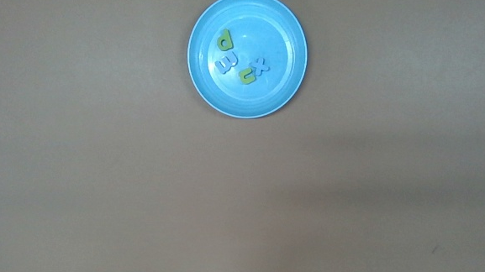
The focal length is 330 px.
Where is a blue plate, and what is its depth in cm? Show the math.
Pixel: (246, 44)
Opposite edges: (187, 55), (306, 55)
Apparent size = 306 − 187 = 119 px
Actual size ≈ 19.9 cm
Distance = focal length × actual size / apparent size = 330 × 19.9 / 119 = 55.2 cm
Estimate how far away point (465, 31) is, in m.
0.540
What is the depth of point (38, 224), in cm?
65.6
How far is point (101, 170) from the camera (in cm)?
62.3
